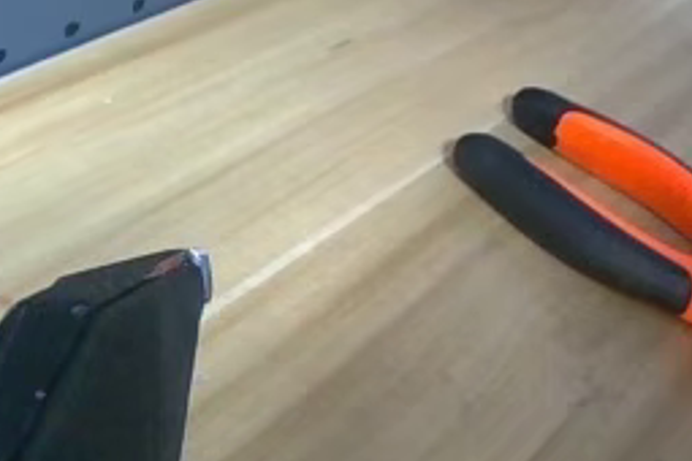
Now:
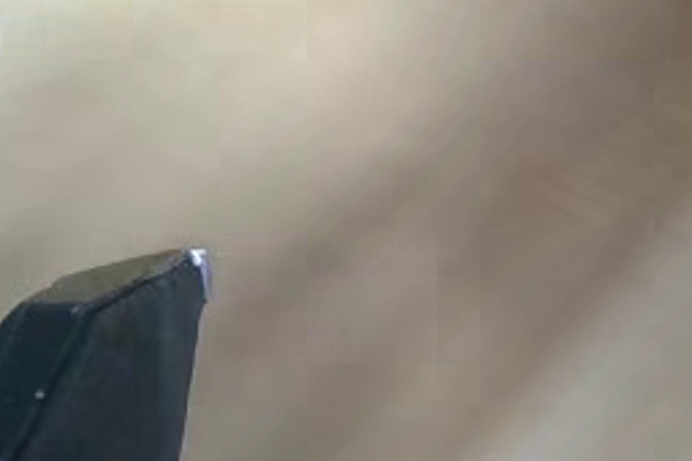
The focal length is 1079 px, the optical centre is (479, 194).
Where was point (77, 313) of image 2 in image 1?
on the gripper
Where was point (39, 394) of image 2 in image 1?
on the gripper
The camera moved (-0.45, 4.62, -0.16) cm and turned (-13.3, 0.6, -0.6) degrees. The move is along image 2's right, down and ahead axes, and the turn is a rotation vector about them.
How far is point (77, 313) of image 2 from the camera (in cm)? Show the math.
Same point in image 1: it moves with the camera, so can't triangulate
Estimated depth: about 7.8 cm
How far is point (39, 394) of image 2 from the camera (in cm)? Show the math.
Same point in image 1: it moves with the camera, so can't triangulate
Estimated depth: about 7.0 cm
